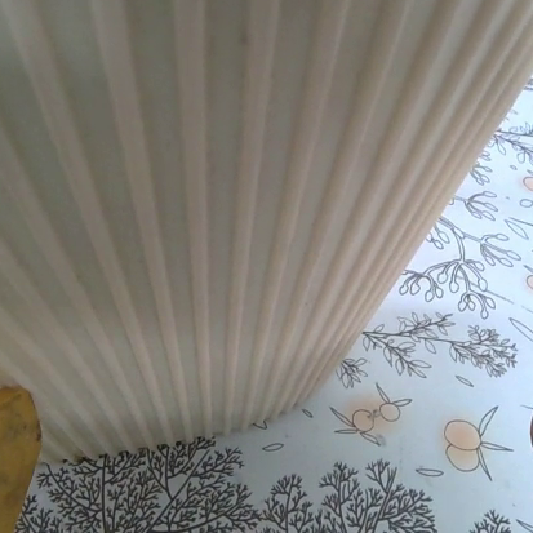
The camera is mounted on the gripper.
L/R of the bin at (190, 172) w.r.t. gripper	left
